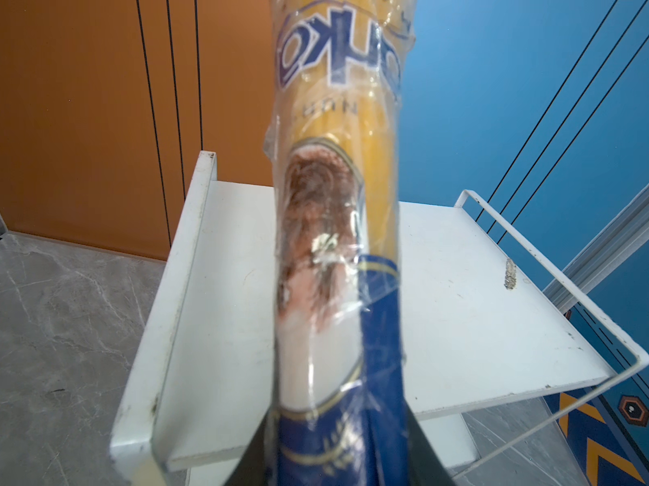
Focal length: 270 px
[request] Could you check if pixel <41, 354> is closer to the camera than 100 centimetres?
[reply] yes
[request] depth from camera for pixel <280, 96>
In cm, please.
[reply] 7.7 centimetres
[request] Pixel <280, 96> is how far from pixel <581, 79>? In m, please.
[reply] 0.529 metres
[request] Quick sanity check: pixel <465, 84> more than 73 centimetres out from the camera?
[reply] no
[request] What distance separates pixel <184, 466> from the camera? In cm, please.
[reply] 10.7 centimetres
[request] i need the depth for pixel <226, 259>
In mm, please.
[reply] 183 millimetres
